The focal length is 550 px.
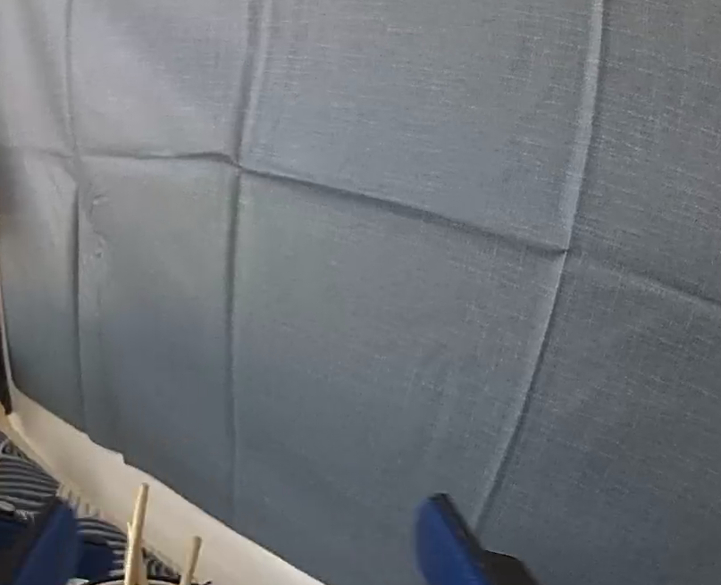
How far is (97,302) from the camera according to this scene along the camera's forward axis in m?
0.458

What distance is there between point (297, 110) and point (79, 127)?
228 mm

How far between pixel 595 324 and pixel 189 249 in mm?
275

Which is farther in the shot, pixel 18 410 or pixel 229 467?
pixel 18 410

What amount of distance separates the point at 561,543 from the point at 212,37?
392mm

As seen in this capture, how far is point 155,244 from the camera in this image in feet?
1.319

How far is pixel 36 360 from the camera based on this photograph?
54.8cm

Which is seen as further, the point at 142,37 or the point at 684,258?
the point at 142,37

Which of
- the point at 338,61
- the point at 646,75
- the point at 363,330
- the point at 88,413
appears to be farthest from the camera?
the point at 88,413

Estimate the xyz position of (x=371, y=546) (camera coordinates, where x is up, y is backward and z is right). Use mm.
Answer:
(-181, -370, 14)

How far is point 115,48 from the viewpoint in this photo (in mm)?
377

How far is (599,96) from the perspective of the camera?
9.59 inches

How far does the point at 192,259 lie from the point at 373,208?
15.1cm

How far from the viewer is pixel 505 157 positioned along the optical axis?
0.894 ft

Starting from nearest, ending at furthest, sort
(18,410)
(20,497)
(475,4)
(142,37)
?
(475,4) < (142,37) < (20,497) < (18,410)

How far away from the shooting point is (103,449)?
51.8 centimetres

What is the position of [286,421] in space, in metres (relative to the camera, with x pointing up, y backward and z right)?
(-0.091, -0.379, -0.051)

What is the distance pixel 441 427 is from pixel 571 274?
11.9 cm

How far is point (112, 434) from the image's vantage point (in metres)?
0.504

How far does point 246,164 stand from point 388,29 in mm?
127

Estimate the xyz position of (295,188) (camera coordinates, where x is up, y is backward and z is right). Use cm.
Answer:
(6.4, -33.2, -3.8)

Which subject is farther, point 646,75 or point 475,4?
point 475,4

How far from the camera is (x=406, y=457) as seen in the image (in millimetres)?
338
